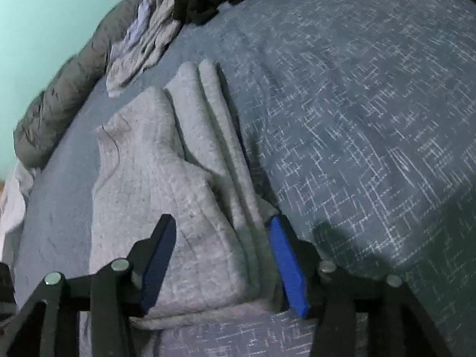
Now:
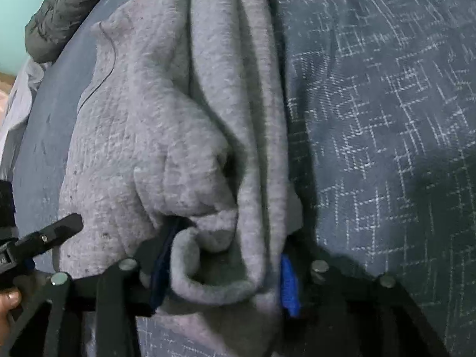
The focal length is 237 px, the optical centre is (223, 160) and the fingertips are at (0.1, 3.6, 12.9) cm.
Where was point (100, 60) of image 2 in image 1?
[105, 157]
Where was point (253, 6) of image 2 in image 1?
[215, 101]
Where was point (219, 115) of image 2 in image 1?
[207, 167]
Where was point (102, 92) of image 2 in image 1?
[115, 178]
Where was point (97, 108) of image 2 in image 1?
[115, 189]
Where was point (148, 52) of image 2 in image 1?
[157, 141]
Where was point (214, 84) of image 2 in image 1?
[202, 152]
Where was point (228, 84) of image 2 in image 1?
[210, 149]
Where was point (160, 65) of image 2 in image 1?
[167, 146]
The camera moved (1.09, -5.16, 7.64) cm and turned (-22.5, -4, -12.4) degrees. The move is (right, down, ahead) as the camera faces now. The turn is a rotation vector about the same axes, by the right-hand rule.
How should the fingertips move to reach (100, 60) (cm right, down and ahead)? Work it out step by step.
Same point in image 1: (105, 157)
Lens distortion: too large to triangulate
Depth by eye ≈ 24.3 cm
Right of the camera ≈ -15.0 cm
Down from the camera ≈ -12.3 cm
From the fingertips = (right, down, depth) − fingertips = (-15.0, -12.3, 24.3) − (0.1, 3.6, 12.9) = (-15.1, -15.9, 11.4) cm
Between the fingers? no
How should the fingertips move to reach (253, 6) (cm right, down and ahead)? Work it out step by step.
Same point in image 1: (215, 101)
Lens distortion: too large to triangulate
Depth by eye ≈ 13.9 cm
Right of the camera ≈ 2.1 cm
Down from the camera ≈ -10.8 cm
From the fingertips = (right, down, depth) − fingertips = (2.1, -10.8, 13.9) − (0.1, 3.6, 12.9) = (2.0, -14.4, 1.0) cm
Between the fingers? no
